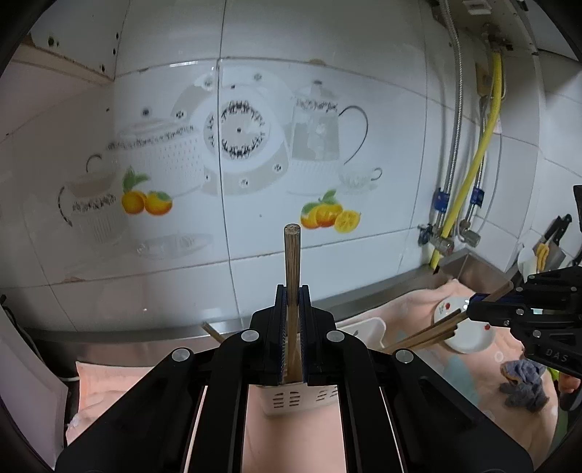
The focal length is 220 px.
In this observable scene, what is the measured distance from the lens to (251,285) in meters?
0.319

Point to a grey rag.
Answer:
(523, 389)

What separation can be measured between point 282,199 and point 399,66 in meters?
0.281

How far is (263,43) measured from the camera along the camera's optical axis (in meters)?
0.182

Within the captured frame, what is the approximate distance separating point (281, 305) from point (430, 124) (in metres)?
0.396

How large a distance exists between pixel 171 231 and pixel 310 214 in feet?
0.598

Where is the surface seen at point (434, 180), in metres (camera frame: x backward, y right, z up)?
(-0.365, 0.276, 0.107)

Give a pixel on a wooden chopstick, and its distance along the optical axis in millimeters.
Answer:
(292, 262), 110 millimeters

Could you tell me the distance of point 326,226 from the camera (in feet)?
1.052

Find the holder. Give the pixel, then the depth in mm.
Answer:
[302,396], 239 mm

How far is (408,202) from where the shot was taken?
361 millimetres

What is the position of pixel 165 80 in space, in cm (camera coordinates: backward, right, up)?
(-16.6, -13.5, 16.4)

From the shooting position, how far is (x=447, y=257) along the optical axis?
494mm

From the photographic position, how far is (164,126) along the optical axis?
0.190 metres

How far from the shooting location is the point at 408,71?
9.82 inches

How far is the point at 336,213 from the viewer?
316mm

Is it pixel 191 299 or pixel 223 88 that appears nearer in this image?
pixel 223 88

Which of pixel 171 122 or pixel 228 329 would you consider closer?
pixel 171 122
